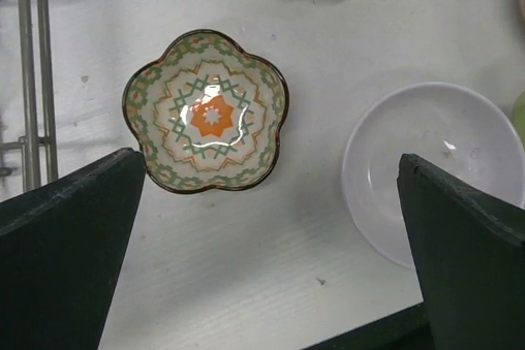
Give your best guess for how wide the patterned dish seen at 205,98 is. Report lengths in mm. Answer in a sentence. The patterned dish seen at 205,98 is approximately 98 mm in width.
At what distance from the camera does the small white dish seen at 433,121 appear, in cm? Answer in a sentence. The camera sees the small white dish seen at 433,121 at a depth of 30.3 cm.
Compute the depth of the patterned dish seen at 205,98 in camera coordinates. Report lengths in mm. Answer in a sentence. From the viewpoint of this photo, the patterned dish seen at 205,98 is 302 mm away.
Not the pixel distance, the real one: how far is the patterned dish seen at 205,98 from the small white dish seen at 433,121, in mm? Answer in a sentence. The real-world distance between the patterned dish seen at 205,98 and the small white dish seen at 433,121 is approximately 155 mm.
